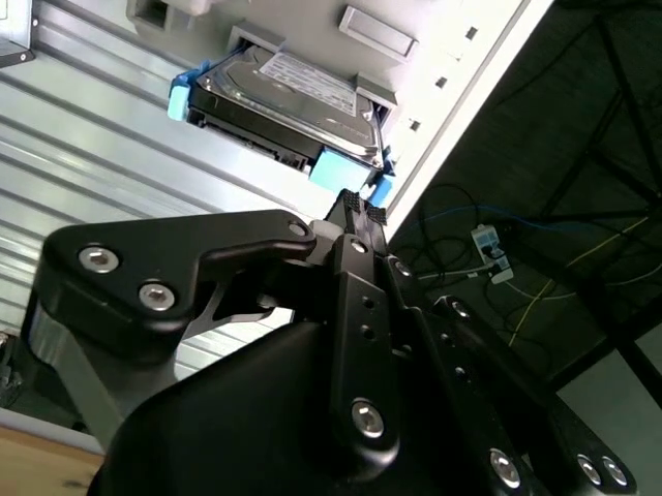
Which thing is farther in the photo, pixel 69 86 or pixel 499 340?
pixel 69 86

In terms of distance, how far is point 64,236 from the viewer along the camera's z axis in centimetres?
7.2

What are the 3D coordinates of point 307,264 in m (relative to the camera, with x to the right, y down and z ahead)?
(-0.006, 0.005, 0.112)

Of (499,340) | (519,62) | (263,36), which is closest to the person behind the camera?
(499,340)

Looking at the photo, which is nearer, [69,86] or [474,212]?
[69,86]

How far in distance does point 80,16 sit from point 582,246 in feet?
4.77

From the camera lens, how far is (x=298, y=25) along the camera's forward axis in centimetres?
30.2

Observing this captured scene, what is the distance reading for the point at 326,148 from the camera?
7.92 inches

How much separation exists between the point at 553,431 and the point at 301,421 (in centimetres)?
5.8

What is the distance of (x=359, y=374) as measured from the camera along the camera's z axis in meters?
0.07

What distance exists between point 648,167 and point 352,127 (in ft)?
4.36

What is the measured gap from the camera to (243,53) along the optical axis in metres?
0.26

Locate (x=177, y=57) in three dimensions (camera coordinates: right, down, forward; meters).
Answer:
(-0.123, -0.153, 0.329)

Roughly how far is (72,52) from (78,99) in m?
0.04

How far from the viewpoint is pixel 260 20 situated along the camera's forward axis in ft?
0.99

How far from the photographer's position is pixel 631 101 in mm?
991

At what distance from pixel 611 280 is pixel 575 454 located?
1.61 meters

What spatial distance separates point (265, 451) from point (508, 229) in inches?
54.82

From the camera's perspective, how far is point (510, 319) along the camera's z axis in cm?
152.4

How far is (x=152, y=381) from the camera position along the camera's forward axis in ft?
0.23

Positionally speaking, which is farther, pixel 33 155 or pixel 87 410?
pixel 33 155

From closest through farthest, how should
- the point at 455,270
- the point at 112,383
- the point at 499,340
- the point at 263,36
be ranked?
the point at 112,383, the point at 499,340, the point at 263,36, the point at 455,270

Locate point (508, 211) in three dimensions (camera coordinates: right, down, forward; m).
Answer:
(0.567, -0.109, 1.292)
